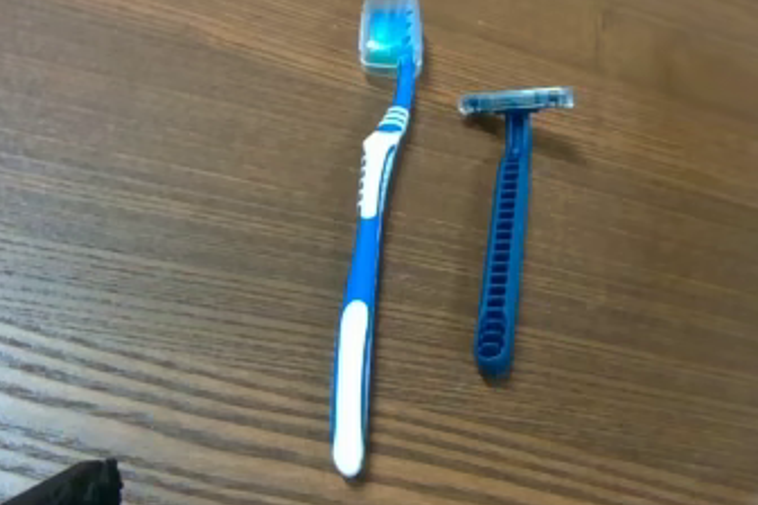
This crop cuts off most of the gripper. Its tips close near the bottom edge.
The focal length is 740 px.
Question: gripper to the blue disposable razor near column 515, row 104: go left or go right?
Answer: Right

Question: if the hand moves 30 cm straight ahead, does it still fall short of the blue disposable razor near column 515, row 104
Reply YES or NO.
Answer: NO

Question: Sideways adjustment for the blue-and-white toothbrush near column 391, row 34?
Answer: Left 3.4 cm

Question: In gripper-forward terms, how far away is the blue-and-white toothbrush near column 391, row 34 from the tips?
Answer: ~21.7 cm

